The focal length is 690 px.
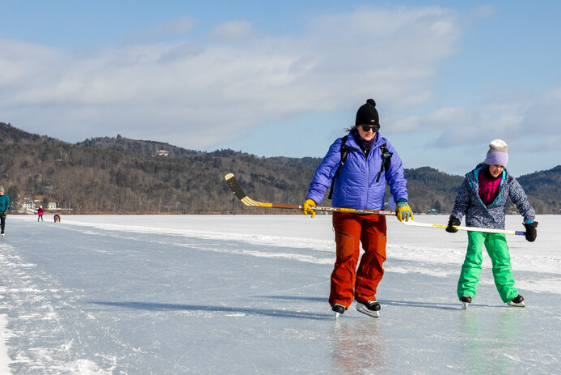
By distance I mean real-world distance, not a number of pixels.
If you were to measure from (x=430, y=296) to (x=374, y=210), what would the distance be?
2260 mm

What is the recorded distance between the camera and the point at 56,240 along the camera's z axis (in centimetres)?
2071

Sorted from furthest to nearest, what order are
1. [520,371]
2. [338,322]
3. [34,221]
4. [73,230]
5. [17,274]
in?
[34,221]
[73,230]
[17,274]
[338,322]
[520,371]

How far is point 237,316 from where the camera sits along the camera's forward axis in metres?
6.34

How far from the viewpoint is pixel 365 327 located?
5.74 metres

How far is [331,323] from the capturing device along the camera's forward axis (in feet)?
19.7

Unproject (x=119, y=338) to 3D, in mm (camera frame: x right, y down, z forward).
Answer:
(-1225, 1149, 5288)

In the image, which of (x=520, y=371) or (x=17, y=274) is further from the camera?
(x=17, y=274)

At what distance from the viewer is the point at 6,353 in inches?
182

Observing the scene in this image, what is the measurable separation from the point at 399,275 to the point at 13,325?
19.6 feet

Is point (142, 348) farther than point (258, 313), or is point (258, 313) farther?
point (258, 313)

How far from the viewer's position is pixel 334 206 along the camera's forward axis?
613 centimetres

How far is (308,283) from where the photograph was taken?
9.20m

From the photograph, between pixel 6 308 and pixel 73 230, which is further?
pixel 73 230

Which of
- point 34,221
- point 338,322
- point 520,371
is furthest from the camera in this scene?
point 34,221

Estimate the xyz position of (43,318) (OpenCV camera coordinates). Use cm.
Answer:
(-208, 115, 615)

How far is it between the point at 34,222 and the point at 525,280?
45258 mm

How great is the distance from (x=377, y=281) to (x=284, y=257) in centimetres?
763

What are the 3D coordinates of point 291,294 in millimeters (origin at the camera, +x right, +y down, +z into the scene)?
(132, 1259, 8042)

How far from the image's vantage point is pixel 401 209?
6.28 meters

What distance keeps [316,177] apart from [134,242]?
47.8 ft

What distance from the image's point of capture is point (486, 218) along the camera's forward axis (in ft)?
21.9

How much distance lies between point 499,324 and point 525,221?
1.64 m
